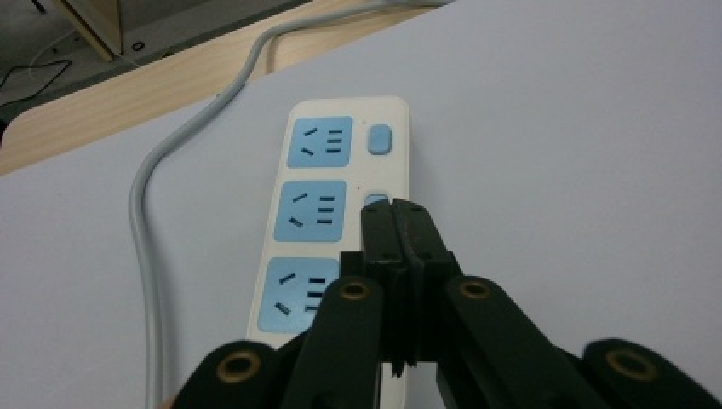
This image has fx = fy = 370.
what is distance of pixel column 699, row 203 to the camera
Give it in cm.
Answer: Roughly 19.2 cm from the viewpoint.
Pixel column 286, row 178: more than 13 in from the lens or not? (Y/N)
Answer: N
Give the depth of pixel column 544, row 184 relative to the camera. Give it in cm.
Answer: It's roughly 20.8 cm from the lens.
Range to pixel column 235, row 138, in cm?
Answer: It's about 25.4 cm away.
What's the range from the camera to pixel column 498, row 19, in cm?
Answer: I'd say 27.5 cm.
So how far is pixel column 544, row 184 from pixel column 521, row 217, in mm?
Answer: The distance is about 25 mm.
